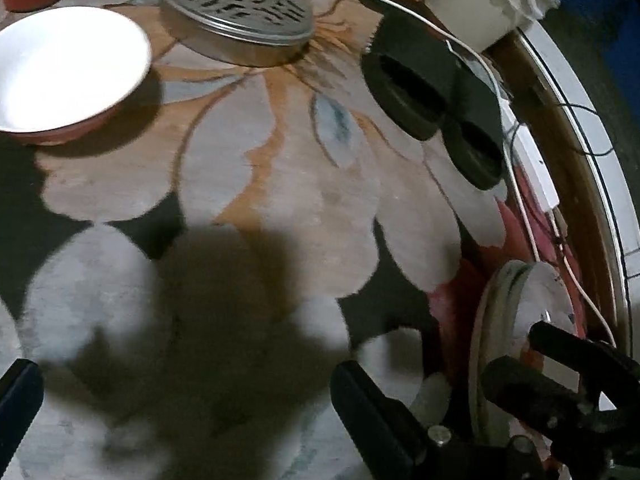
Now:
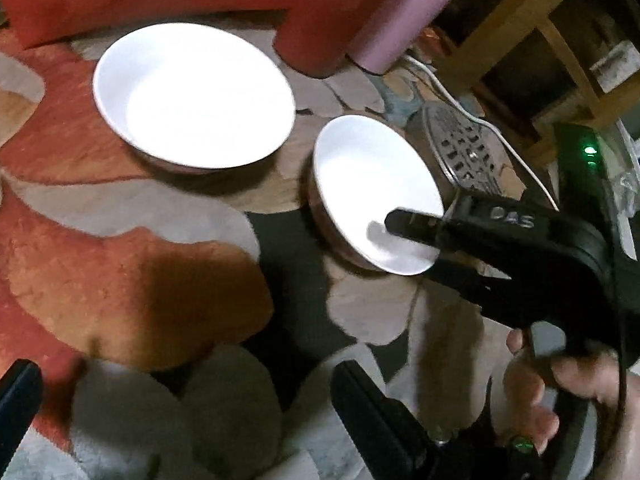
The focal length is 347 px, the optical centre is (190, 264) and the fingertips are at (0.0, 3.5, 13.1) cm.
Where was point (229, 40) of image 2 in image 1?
out of view
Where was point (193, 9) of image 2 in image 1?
out of view
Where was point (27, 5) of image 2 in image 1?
out of view
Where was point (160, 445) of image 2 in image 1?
out of view
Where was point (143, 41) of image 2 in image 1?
out of view
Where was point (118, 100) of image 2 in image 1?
out of view
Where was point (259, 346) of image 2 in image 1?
out of view
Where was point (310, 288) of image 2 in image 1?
[23, 189]
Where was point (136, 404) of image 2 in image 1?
out of view
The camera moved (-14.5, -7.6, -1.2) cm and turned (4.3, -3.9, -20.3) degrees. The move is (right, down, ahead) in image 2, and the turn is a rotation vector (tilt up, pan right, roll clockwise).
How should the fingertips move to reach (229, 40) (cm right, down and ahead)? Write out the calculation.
Same point in image 1: out of view, so can't triangulate
Estimated depth ≈ 18.8 cm
Right of the camera ≈ 2.5 cm
Down from the camera ≈ -14.4 cm
Offset = (right, down, depth) - fingertips = (2.5, -14.4, 18.8) - (0.0, 3.5, 13.1) = (2.5, -17.9, 5.7) cm
Would closing now pinch that exact spot? no
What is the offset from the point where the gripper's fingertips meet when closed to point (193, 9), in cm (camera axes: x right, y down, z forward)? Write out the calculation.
Same point in image 1: out of view, so can't triangulate
Estimated depth ≈ 23.3 cm
Right of the camera ≈ 0.2 cm
Down from the camera ≈ -21.4 cm
Offset = (right, down, depth) - fingertips = (0.2, -21.4, 23.3) - (0.0, 3.5, 13.1) = (0.2, -24.9, 10.2) cm
Would closing now pinch that exact spot? no
